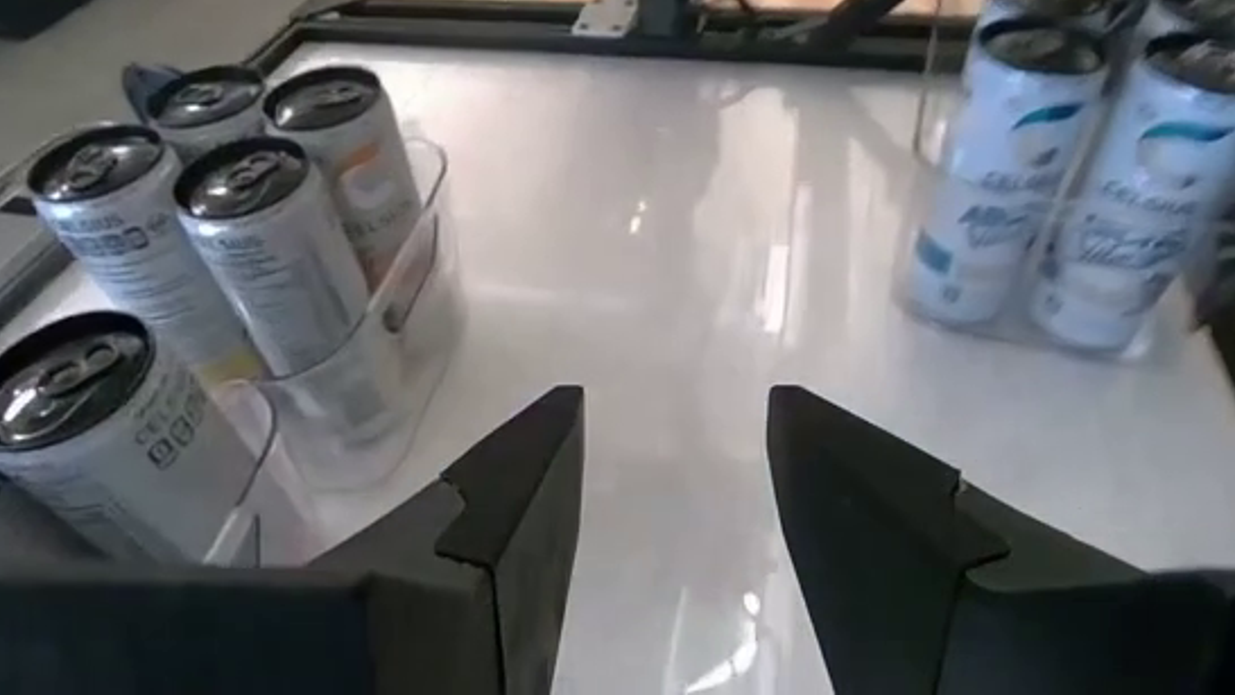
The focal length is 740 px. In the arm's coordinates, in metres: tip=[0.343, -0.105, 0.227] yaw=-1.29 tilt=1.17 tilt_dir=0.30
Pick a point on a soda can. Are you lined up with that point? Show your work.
Soda can: at (331, 109)
Going straight down, the gripper lands: below the picture
Gap right in the picture ≈ -0.146 m
Gap up in the picture ≈ 0.231 m
Picture right, in the arm's axes = (cos(yaw), sin(yaw)) = (cos(-1.29), sin(-1.29)) = (0.277, -0.961)
Picture up, in the arm's axes = (-sin(yaw), cos(yaw)) = (0.961, 0.277)
Move = gap right × picture right + gap up × picture up = -0.146 × (0.277, -0.961) + 0.231 × (0.961, 0.277) = (0.182, 0.204) m
New position = tip + move = (0.343, -0.105) + (0.182, 0.204) = (0.525, 0.099) m
Length of the move = √(0.182² + 0.204²) = 0.273 m
Lined up (within 0.02 m)? 0.273 ≥ 0.02, so no
